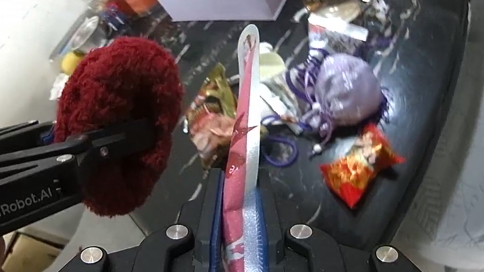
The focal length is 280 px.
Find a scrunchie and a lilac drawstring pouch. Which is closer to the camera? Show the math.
Scrunchie: at (121, 119), depth ~ 14.0 cm
Lilac drawstring pouch: at (344, 92), depth ~ 23.2 cm
Comparison: 14.0 < 23.2
Closer: scrunchie
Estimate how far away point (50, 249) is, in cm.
71.1
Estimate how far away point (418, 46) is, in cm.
26.3
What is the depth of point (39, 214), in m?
0.074
